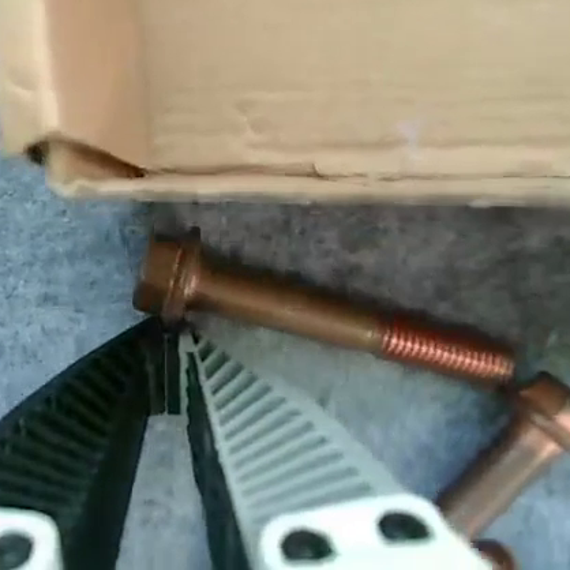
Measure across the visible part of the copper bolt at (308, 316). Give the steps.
Actual span: about 7.3 cm
Opposite edges: (145, 262), (504, 382)
Span in the image = sqrt((504 - 145)^2 + (382 - 262)^2) = 379 px
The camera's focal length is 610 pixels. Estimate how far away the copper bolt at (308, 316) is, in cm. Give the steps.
Depth = focal length * actual span / span in the image = 610 * 7.3 / 379 = 11.7 cm
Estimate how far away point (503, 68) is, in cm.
11.7
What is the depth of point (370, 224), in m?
0.122
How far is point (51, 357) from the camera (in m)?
0.124
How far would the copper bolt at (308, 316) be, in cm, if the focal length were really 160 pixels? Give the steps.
Depth = focal length * actual span / span in the image = 160 * 7.3 / 379 = 3.1 cm
